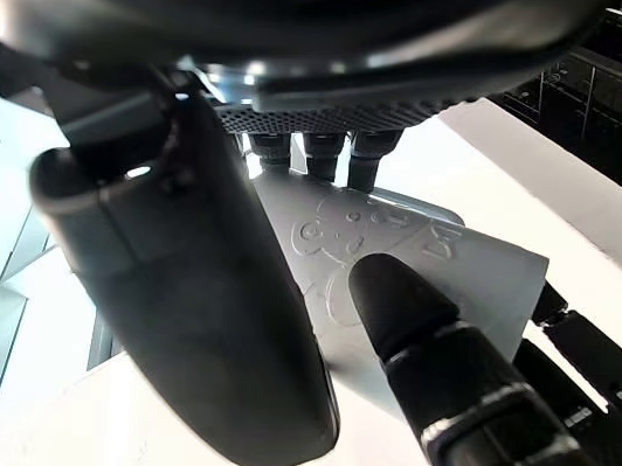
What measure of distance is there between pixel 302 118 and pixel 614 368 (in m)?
0.145

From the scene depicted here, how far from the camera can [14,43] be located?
0.042 metres

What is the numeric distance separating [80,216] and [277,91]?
3.3 centimetres

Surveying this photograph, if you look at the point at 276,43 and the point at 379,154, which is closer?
the point at 276,43

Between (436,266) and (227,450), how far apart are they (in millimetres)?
72

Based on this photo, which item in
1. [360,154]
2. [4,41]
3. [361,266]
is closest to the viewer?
[4,41]

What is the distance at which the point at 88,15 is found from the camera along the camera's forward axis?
39mm

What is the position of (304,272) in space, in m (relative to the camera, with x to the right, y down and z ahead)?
(-0.003, 0.013, 0.115)

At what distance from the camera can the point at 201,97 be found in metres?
0.054

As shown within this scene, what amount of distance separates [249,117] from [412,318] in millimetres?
55

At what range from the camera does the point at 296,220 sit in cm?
12.6

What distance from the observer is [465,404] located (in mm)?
55

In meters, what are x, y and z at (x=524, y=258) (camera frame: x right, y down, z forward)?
(0.061, 0.007, 0.103)

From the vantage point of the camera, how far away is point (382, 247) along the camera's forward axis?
0.362 feet

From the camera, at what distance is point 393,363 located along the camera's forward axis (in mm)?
66

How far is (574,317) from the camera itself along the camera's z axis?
0.146 meters

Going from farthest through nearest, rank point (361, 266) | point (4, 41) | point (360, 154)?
point (360, 154) → point (361, 266) → point (4, 41)

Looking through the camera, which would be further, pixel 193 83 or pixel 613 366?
pixel 613 366

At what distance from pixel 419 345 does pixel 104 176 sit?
59 mm

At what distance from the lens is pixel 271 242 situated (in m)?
0.060

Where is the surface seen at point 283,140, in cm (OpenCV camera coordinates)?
(-1.0, -3.2, 12.2)

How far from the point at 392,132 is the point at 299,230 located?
0.045 metres

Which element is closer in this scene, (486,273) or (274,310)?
(274,310)
